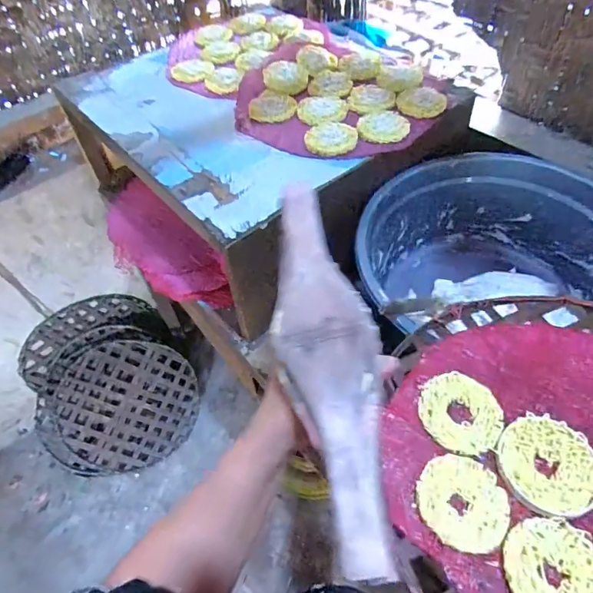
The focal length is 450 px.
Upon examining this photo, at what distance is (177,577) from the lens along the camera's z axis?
31.3cm

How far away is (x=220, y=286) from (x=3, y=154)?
2.263ft

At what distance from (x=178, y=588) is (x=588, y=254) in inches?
29.26

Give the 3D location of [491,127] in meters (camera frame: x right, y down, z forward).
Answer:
(0.408, -0.352, 0.932)

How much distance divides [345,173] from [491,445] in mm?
414

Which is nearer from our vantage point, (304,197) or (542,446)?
(304,197)

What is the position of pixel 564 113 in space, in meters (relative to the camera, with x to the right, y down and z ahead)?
(0.532, -0.363, 0.886)

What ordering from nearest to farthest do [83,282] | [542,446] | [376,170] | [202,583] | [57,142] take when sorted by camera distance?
[202,583] → [542,446] → [376,170] → [57,142] → [83,282]

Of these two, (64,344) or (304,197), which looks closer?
(304,197)

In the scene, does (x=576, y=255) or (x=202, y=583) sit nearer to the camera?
(x=202, y=583)

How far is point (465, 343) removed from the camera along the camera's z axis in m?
0.496

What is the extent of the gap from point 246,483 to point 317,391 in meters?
0.111

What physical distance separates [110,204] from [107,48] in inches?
15.60

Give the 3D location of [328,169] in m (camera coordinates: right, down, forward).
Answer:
(0.047, -0.188, 0.659)

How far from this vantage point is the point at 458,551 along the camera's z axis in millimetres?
371

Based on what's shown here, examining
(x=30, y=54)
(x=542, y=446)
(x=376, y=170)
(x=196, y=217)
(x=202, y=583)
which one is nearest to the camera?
(x=202, y=583)

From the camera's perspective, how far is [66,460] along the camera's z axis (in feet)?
4.501

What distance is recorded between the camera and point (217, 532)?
1.070 feet

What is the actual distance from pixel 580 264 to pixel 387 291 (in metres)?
0.318

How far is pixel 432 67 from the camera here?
1.071m

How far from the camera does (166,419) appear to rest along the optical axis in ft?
4.723

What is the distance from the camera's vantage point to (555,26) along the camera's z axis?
0.812 metres

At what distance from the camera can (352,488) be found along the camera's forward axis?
248 mm
